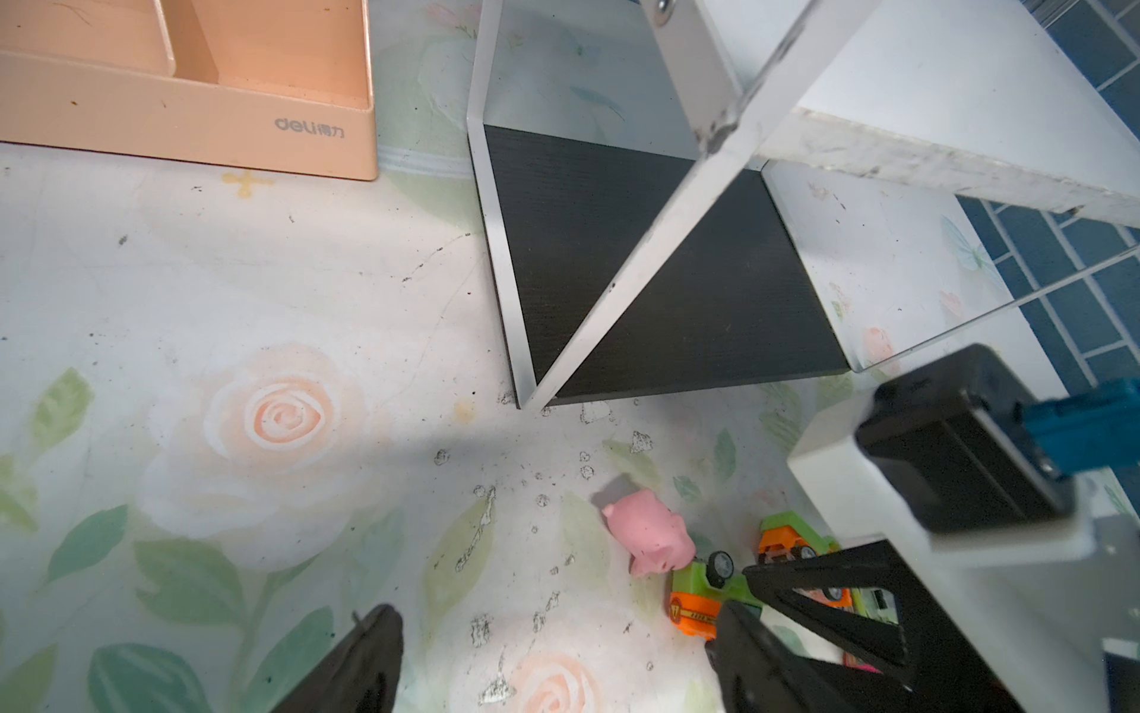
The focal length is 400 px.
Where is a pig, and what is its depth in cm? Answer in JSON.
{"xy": [647, 526], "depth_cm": 20.9}
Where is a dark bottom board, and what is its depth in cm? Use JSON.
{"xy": [726, 320], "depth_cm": 29.2}
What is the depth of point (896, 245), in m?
0.444
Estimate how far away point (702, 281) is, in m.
0.298
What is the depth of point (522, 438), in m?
0.220
